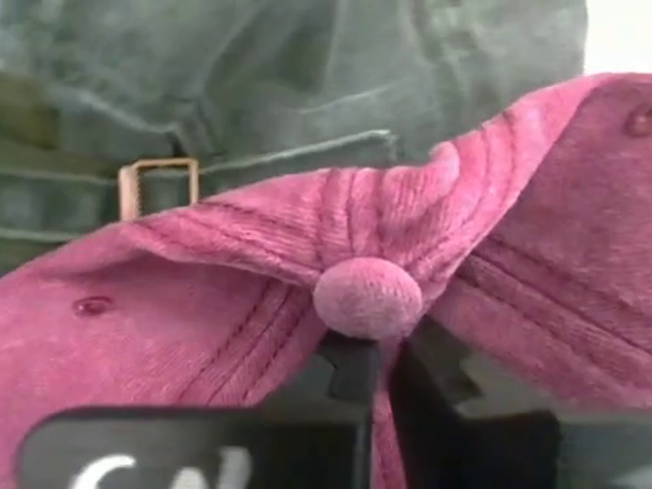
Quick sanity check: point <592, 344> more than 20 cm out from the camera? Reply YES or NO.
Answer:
NO
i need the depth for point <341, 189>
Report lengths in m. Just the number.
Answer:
0.101
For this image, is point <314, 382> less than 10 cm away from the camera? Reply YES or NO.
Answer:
YES
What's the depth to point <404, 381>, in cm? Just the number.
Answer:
8.1
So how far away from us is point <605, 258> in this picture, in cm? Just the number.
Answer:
9.4
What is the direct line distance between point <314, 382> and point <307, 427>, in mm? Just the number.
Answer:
29
